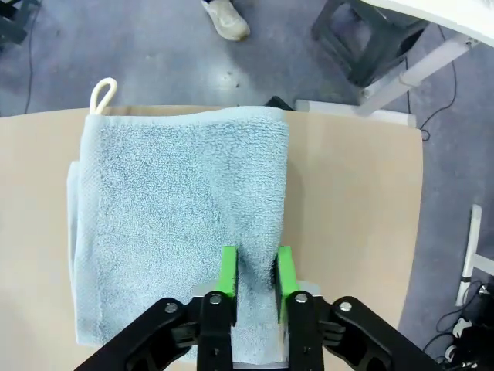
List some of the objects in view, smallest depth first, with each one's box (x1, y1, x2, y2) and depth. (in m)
dark gray plastic stool: [312, 0, 429, 87], 0.662 m
white shoe: [201, 0, 250, 41], 0.976 m

